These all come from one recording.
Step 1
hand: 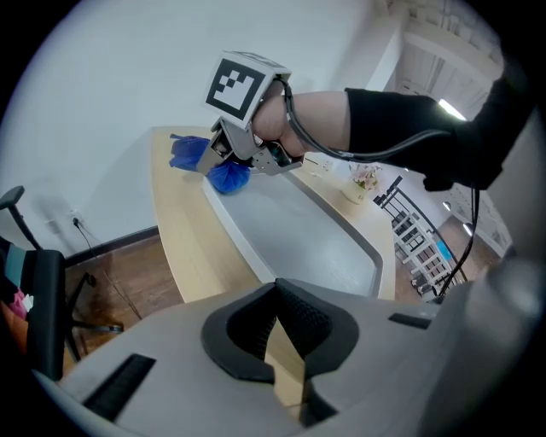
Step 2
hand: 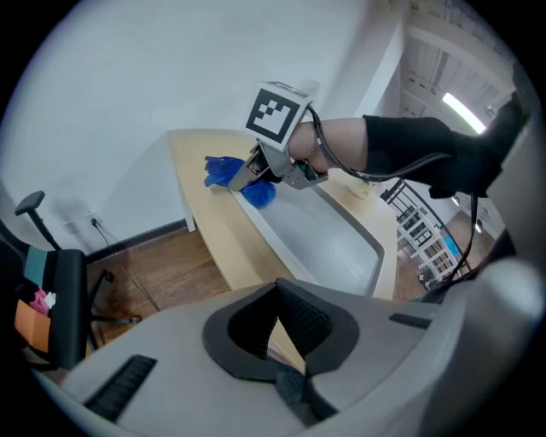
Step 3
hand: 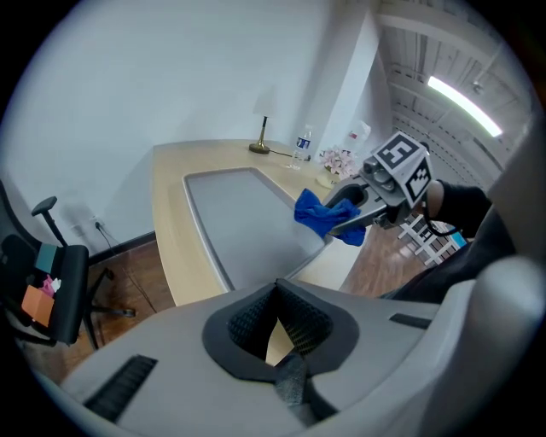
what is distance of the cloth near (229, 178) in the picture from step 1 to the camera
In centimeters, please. Somewhere near 21 centimeters.
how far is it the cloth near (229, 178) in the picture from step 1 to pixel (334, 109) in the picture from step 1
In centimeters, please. I'd say 18 centimeters.
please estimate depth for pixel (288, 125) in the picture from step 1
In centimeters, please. I'd estimate 13 centimeters.
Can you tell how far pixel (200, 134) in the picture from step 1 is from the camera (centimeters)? 45 centimeters, roughly.
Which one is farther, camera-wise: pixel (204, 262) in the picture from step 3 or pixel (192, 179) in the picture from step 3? That would be pixel (192, 179) in the picture from step 3.
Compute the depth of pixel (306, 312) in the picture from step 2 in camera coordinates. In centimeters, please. Roughly 7 centimeters.
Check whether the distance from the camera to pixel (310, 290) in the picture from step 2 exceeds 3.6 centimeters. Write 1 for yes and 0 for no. 1
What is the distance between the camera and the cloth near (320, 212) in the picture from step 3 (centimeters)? The camera is 17 centimeters from the cloth near (320, 212) in the picture from step 3.
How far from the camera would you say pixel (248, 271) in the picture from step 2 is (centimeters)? Depth: 18 centimeters.
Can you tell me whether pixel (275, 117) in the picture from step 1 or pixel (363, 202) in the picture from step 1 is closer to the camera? Closer: pixel (275, 117) in the picture from step 1
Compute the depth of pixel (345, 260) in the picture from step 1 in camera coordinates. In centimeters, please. Approximately 23 centimeters.
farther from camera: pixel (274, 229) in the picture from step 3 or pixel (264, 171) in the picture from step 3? Pixel (264, 171) in the picture from step 3 is further.
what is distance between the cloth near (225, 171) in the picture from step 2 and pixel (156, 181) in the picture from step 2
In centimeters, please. Around 68 centimeters, point to point.
